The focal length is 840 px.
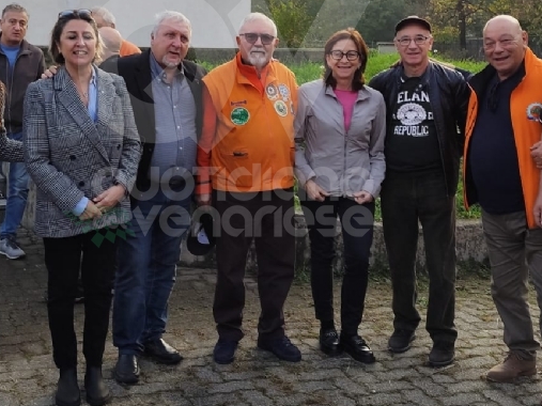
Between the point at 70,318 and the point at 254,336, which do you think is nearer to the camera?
the point at 70,318

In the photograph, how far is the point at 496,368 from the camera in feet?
15.9

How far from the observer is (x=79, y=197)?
4.10 m

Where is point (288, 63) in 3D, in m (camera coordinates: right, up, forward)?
(0.26, 2.12, 12.54)

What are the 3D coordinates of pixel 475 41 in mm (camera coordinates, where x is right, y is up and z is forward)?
(7979, 6370, 32782)

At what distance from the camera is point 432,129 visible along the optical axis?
4.93 m

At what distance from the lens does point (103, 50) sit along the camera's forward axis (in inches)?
222

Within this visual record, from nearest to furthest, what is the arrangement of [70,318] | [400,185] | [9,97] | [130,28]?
[70,318], [400,185], [9,97], [130,28]

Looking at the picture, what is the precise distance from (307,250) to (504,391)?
94.5 inches

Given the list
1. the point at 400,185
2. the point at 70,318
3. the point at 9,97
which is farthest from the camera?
the point at 9,97

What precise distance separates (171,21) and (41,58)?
240 cm

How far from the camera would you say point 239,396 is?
4486 mm

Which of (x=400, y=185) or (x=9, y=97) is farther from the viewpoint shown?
(x=9, y=97)

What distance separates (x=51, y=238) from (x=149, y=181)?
2.40 feet

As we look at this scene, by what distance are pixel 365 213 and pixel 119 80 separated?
1.70m

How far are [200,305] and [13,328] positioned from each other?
1315 mm

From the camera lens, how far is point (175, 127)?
473 centimetres

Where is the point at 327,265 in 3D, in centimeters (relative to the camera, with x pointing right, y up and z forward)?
(34, -37, 514)

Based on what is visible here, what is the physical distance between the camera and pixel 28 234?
7.54 m

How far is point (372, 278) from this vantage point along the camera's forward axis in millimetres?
6688

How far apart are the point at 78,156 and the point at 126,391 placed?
4.24ft

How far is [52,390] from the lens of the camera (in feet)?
14.7

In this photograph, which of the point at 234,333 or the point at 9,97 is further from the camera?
the point at 9,97
